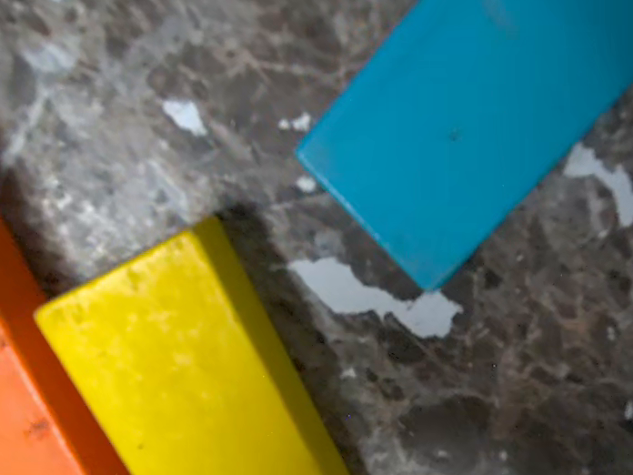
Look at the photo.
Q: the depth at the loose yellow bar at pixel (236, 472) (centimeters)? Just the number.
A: 10.1
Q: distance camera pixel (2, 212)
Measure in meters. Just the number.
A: 0.114
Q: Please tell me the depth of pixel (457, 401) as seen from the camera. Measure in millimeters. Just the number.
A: 110
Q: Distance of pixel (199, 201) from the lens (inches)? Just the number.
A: 4.3
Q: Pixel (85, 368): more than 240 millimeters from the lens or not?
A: no
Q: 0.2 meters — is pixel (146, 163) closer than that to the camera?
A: yes
